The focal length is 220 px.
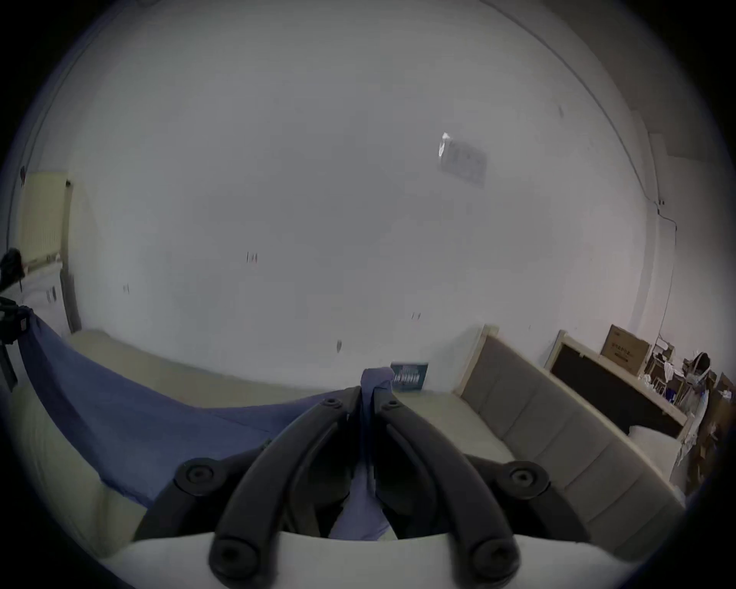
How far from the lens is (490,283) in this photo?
2.756 ft

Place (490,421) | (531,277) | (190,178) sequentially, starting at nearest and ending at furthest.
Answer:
(190,178) → (490,421) → (531,277)

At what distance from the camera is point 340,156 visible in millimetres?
596

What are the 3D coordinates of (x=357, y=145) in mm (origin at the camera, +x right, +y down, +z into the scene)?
(-35, -479, 596)

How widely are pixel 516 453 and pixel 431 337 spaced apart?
556 mm

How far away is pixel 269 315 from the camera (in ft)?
2.276

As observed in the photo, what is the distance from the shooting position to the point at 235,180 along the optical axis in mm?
549

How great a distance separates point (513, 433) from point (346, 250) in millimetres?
832

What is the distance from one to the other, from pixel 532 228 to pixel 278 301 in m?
1.144

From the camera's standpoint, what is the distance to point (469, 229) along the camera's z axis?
2.464 feet

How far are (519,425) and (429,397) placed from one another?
1.311 feet

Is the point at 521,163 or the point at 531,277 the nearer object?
the point at 521,163

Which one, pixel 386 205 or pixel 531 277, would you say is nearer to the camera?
pixel 386 205

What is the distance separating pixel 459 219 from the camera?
2.402 feet

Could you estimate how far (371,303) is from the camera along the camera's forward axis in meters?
0.756

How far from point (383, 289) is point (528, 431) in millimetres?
691

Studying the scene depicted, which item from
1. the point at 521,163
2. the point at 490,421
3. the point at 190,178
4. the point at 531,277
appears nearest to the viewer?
the point at 190,178

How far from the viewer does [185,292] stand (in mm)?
603

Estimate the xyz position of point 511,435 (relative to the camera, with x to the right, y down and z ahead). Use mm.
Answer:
(478, 467, 520)

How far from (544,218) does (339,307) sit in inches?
42.37

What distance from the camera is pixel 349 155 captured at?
60.2cm

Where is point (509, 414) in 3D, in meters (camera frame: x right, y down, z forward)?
(0.484, 0.408, 0.570)

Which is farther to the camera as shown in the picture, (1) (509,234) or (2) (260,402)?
(1) (509,234)
